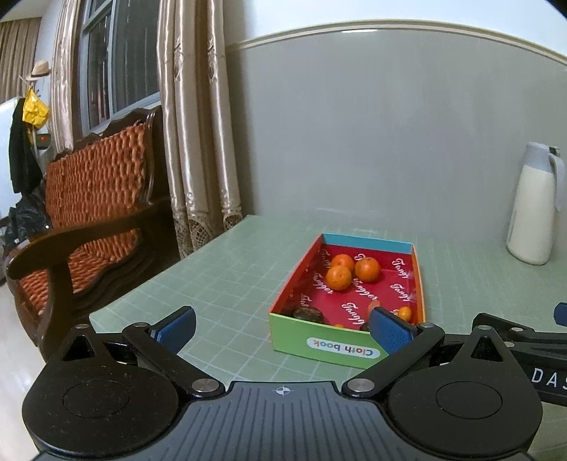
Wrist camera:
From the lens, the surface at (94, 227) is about 0.56 meters away.
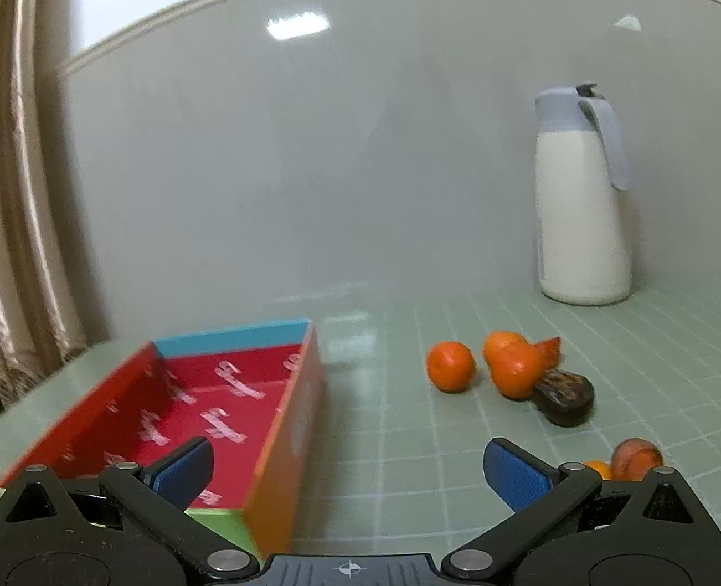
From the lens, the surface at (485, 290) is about 0.58 meters away.
